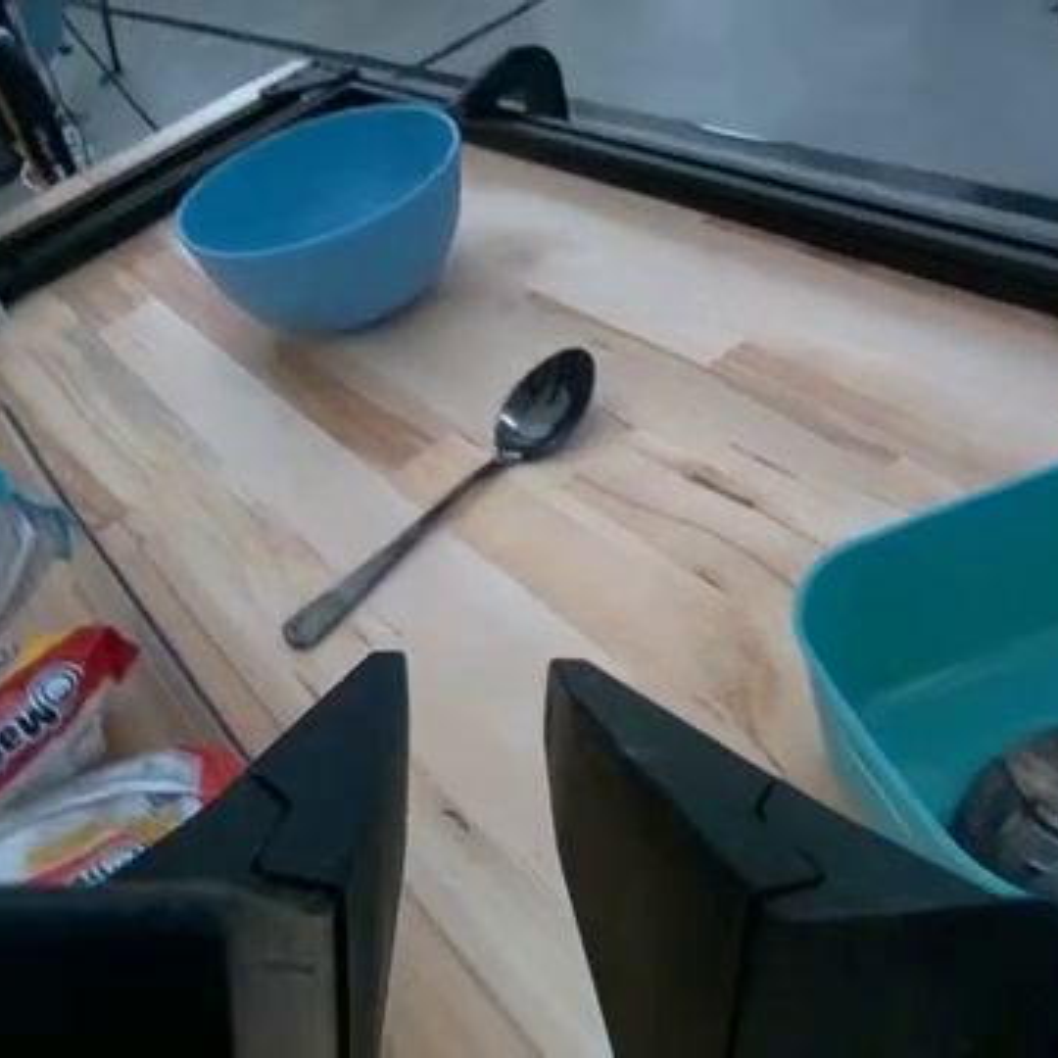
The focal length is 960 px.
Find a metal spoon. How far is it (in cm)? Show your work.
Position in the image: (551, 398)
Edges: (304, 649), (593, 360)
Span in the image = √((593 − 304)² + (649 − 360)²) = 409 px
Actual span ≈ 16.5 cm
Depth = focal length × actual span / span in the image = 960 × 16.5 / 409 = 38.7 cm
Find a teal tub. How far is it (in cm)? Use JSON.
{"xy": [1000, 618], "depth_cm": 26.5}
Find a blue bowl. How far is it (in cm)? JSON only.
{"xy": [354, 171], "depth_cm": 53.7}
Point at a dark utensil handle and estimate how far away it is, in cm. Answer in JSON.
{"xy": [310, 627], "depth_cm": 35.9}
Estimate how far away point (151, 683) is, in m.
0.364
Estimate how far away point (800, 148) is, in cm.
225.3
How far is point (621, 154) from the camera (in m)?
0.515
